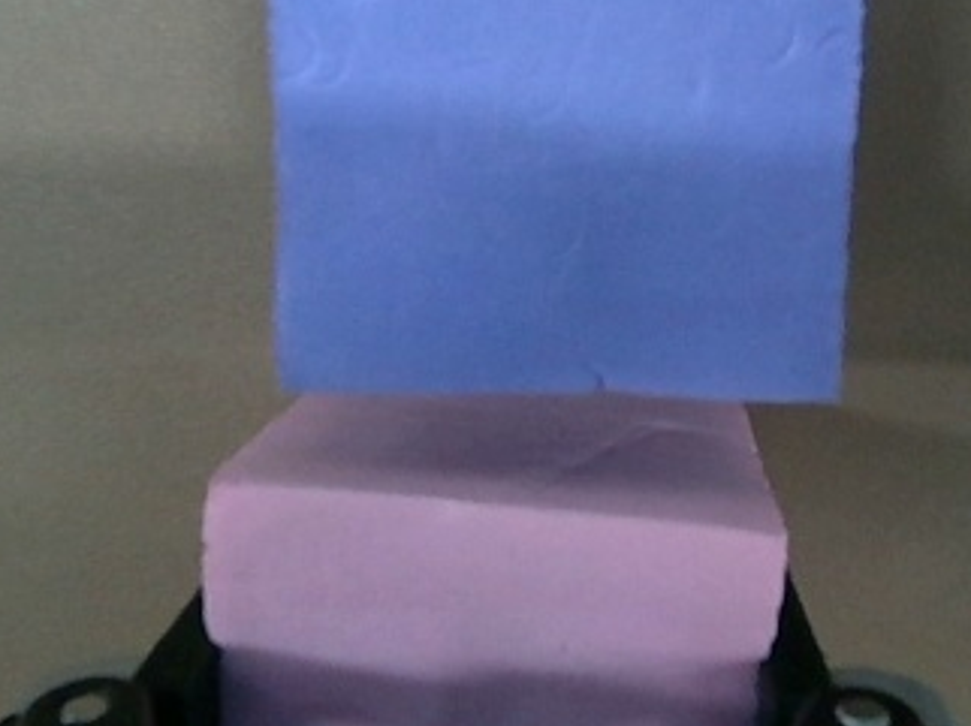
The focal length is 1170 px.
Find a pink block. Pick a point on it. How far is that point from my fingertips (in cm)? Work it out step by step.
Where the fingertips would meet: at (505, 635), depth ≈ 16.4 cm
Pink block: at (493, 610), depth ≈ 11.7 cm
Forward = object depth - fingertip depth = 11.7 - 16.4 = -4.7 cm
Right of the fingertips ≈ 0.2 cm
Down from the fingertips ≈ -2.0 cm
Total distance = √(forward² + right² + down²) = √((-4.7)² + 0.2² + (-2.0)²) = 5.1 cm
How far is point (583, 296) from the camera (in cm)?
11.9
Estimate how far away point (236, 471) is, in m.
0.119
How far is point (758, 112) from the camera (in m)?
0.116
